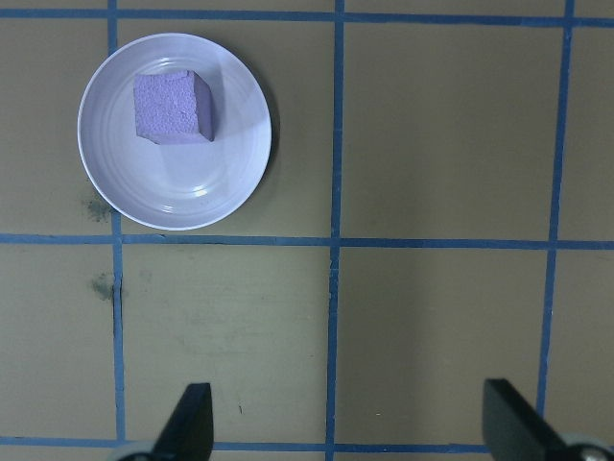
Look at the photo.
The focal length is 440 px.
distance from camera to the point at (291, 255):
0.492 m.
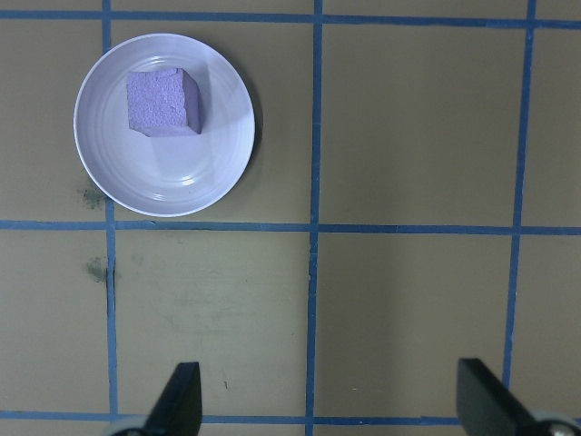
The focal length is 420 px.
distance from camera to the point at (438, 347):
0.511 m.
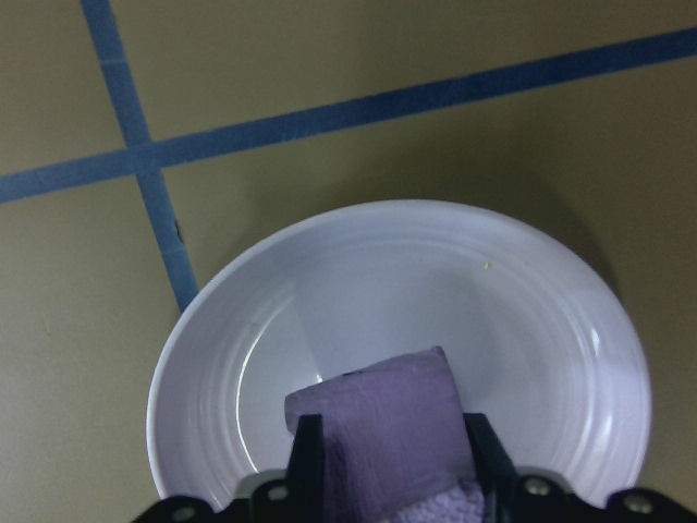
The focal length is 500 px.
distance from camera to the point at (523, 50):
0.185 m.
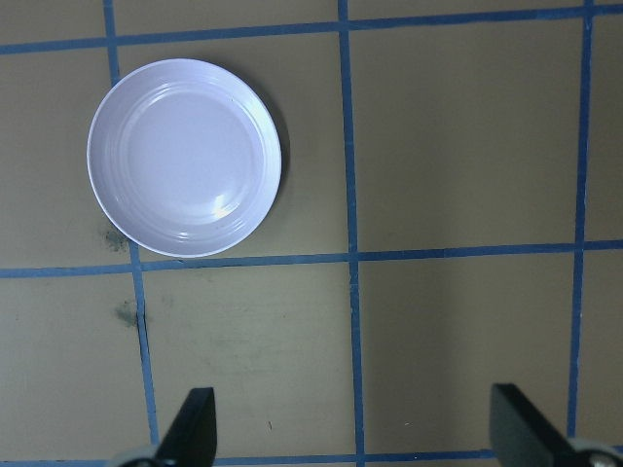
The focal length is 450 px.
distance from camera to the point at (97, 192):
0.464 m.
